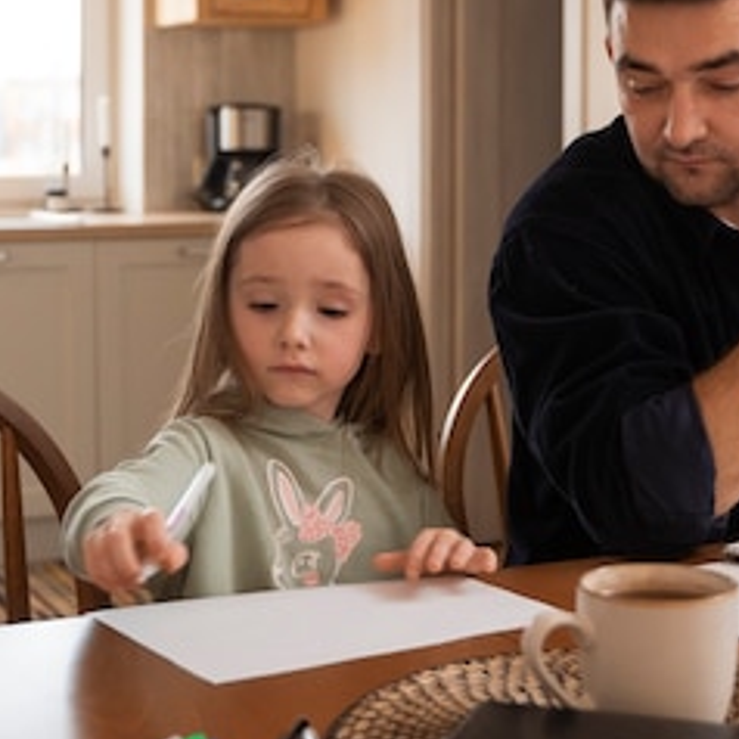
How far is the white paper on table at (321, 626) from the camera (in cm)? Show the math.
Endpoints: (146, 649), (546, 606)
True size: about 27.3 cm
Size in the image = sqrt((546 - 146)^2 + (649 - 606)^2) = 402 px
Focal length: about 1930 px
Distance = focal length * true size / size in the image = 1930 * 27.3 / 402 = 131.1 cm
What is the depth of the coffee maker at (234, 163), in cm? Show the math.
Endpoints: (225, 102), (224, 210)
True size: about 29.5 cm
Size in the image = sqrt((225 - 224)^2 + (210 - 102)^2) = 108 px
Distance = focal length * true size / size in the image = 1930 * 29.5 / 108 = 527.2 cm
